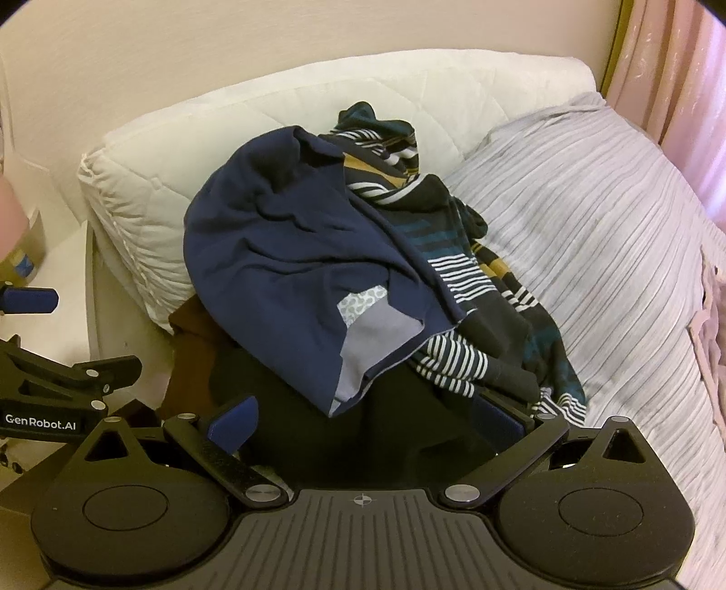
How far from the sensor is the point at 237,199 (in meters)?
0.355

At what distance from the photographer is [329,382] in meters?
0.317

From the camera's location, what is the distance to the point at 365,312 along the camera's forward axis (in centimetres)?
34.3

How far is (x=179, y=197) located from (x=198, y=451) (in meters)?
0.441

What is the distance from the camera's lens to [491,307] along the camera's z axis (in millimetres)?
394

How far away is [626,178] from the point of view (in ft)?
1.600

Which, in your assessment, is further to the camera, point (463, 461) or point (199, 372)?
point (199, 372)

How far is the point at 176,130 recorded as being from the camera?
0.375 m

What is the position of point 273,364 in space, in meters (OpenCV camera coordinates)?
(-0.079, 0.044, 0.326)

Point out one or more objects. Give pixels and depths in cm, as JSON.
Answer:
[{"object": "black garment", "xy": [327, 427], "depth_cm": 31.1}]

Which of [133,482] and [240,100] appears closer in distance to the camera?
[133,482]

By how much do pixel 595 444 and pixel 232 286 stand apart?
0.334m

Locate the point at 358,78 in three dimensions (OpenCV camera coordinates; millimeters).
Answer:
(4, -393, 464)

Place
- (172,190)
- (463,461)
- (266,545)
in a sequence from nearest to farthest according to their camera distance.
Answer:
1. (266,545)
2. (463,461)
3. (172,190)

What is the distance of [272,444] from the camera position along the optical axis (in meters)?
0.304

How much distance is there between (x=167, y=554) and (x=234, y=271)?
1.073ft

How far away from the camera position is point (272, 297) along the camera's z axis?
1.112 feet

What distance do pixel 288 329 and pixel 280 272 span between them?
66mm
